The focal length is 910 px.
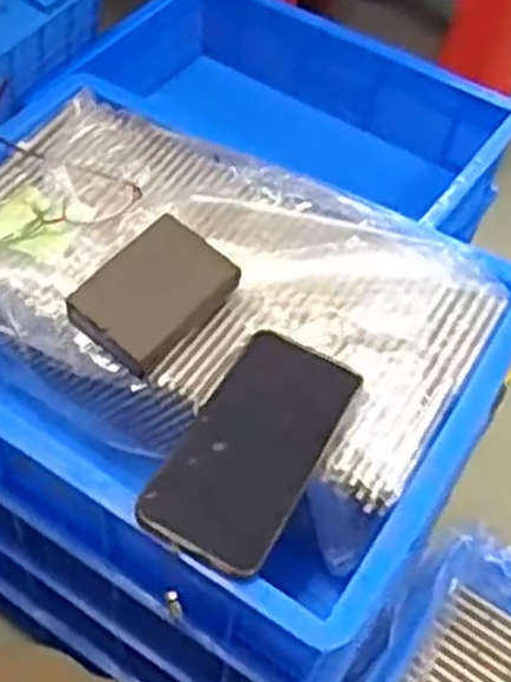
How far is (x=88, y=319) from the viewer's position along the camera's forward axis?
574mm

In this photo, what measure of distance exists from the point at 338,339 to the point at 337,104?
20.46 inches

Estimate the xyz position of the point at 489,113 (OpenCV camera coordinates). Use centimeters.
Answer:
(23.6, -23.3, 94.6)

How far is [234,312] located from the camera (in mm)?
617

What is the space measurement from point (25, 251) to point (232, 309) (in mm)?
153

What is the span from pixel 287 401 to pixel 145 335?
100 millimetres

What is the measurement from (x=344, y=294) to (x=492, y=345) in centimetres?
10.0

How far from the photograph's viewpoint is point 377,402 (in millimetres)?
576

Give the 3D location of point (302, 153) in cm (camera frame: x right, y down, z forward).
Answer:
(5.3, -21.8, 105.2)

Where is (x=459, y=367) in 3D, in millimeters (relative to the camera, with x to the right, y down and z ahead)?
(128, 16, 597)

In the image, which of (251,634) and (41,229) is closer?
(251,634)

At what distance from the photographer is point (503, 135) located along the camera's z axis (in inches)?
34.41

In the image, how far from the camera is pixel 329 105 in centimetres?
105.1

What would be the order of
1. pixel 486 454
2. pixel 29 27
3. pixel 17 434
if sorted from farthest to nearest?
1. pixel 486 454
2. pixel 29 27
3. pixel 17 434

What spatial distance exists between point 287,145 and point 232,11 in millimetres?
164

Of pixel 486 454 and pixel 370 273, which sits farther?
pixel 486 454

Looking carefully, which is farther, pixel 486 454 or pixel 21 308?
pixel 486 454

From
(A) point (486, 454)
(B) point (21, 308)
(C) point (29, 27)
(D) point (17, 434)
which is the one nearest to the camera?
(D) point (17, 434)

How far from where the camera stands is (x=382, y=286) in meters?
0.627

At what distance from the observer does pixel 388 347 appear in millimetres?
614

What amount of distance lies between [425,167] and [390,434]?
507 mm

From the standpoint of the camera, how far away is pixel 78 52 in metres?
0.915

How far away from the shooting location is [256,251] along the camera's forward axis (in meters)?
0.649
